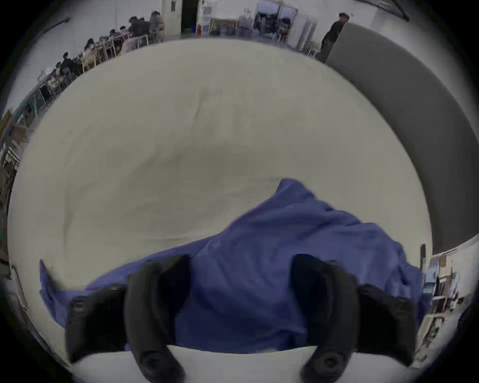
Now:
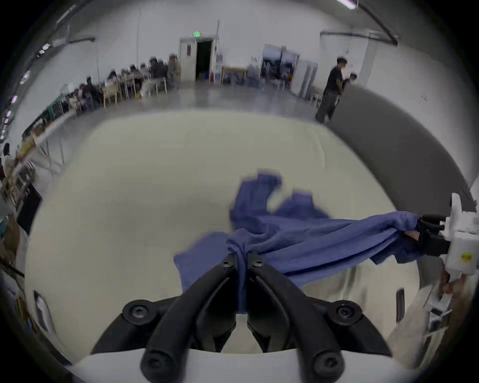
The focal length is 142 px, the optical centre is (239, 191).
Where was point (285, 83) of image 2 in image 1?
[281, 35]
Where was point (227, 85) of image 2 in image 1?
[216, 36]
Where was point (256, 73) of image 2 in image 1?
[249, 23]
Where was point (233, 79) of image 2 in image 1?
[223, 30]
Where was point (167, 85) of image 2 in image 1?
[150, 40]
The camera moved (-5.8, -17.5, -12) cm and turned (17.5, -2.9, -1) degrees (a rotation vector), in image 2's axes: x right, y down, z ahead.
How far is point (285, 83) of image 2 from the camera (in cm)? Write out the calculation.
Same point in image 1: (281, 35)
Lens distortion: too large to triangulate
Depth by eye ≈ 546.9 cm
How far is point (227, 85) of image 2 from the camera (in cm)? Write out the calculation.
Same point in image 1: (216, 36)
Lens distortion: too large to triangulate
Depth by eye ≈ 455.8 cm
